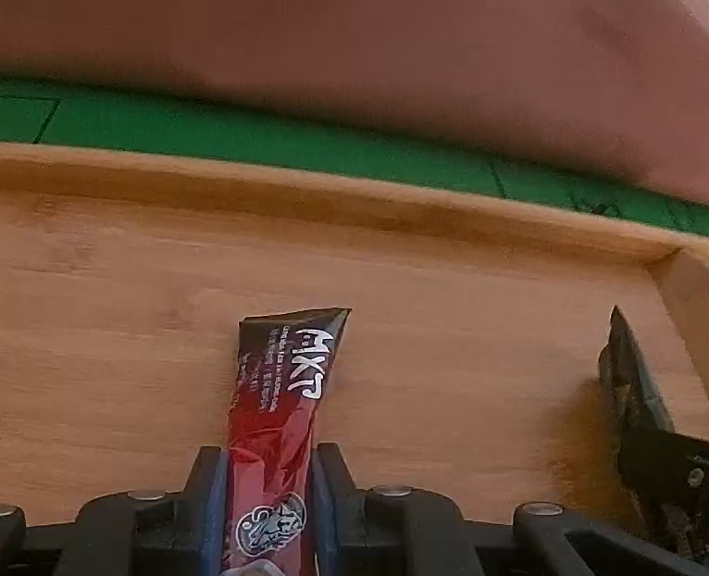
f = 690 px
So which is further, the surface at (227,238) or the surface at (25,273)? The surface at (227,238).
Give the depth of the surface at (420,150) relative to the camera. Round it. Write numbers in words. Thirty-six centimetres.
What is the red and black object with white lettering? It is a tube with a flat crimped end, held between the gripper's jaws.
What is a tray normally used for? A tray is normally used for holding or carrying things.
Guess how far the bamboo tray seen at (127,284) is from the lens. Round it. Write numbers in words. Twenty-three centimetres.
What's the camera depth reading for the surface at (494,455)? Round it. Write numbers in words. Twenty-one centimetres.
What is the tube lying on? The tube is on a wooden tray.
